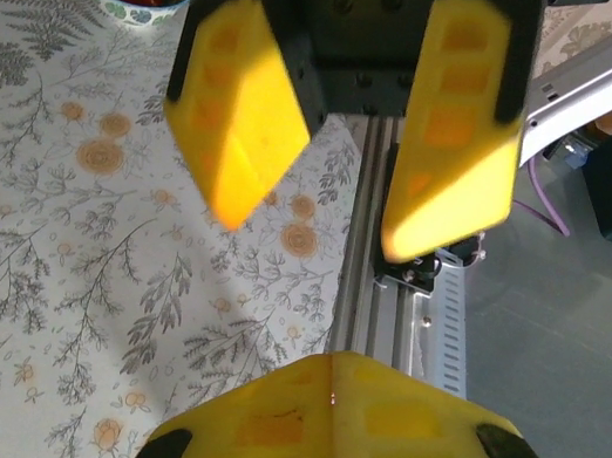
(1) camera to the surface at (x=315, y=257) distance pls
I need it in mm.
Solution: Approximately 466 millimetres.
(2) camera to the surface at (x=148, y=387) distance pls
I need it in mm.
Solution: Approximately 351 millimetres.
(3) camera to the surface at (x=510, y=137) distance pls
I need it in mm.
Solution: Approximately 95 millimetres.
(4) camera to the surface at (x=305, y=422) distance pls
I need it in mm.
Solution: Approximately 69 millimetres.
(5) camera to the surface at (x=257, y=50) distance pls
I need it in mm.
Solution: Approximately 129 millimetres.
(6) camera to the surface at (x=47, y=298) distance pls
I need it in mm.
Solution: Approximately 352 millimetres.
